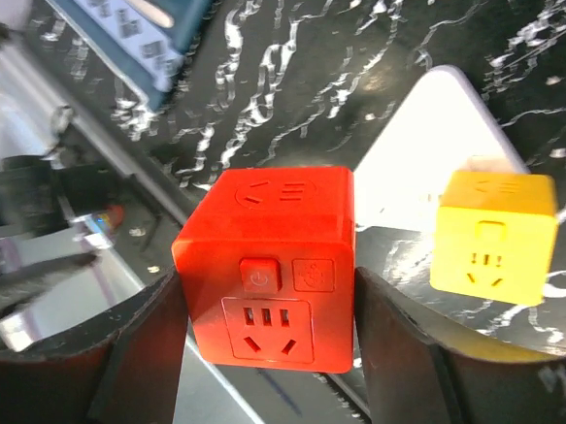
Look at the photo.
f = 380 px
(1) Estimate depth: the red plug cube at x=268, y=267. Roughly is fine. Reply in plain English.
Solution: The red plug cube at x=268, y=267 sits about 5 inches away.
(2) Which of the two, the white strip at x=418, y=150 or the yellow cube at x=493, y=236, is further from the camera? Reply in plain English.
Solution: I'd go with the white strip.
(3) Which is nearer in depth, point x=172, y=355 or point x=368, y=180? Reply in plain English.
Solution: Point x=172, y=355, by the look of it.
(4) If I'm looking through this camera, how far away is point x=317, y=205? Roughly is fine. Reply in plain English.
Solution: Point x=317, y=205 sits about 5 inches away.
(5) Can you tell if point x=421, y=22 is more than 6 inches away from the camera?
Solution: yep
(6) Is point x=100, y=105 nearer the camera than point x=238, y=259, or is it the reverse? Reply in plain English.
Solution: It's point x=238, y=259.
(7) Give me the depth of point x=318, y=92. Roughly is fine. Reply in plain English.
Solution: It's about 13 inches away.
